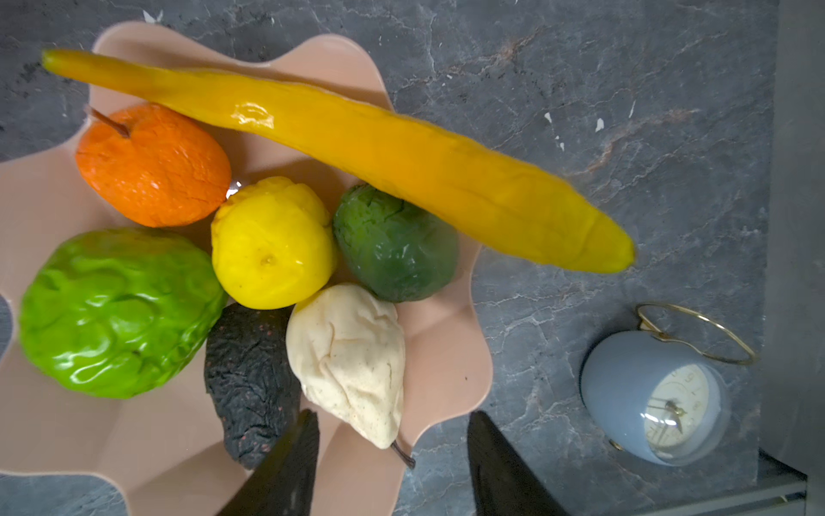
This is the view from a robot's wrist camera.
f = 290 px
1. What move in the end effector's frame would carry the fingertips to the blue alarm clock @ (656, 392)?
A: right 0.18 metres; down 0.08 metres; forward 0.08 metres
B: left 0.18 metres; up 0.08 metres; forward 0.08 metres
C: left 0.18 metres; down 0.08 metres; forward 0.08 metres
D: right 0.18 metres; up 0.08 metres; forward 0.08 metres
A
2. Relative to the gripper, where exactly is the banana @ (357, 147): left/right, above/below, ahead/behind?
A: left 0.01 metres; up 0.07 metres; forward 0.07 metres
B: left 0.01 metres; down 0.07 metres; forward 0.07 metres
A
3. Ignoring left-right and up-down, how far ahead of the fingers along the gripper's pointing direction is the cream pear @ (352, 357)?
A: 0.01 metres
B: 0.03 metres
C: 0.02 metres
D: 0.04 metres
D
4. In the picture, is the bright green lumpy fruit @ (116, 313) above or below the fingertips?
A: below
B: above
B
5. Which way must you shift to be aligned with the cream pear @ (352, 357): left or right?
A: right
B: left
B
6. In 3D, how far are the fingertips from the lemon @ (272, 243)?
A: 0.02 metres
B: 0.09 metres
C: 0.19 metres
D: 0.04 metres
B
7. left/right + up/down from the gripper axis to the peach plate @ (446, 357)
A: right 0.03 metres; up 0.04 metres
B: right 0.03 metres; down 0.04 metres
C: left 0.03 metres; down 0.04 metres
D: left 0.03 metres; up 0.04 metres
B
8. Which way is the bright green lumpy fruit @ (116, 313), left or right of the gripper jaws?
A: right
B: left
B
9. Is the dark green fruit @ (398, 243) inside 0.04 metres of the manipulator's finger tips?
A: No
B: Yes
A
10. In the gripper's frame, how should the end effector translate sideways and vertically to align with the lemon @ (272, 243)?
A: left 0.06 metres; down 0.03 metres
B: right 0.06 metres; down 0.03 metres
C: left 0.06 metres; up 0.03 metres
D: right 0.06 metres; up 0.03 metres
C
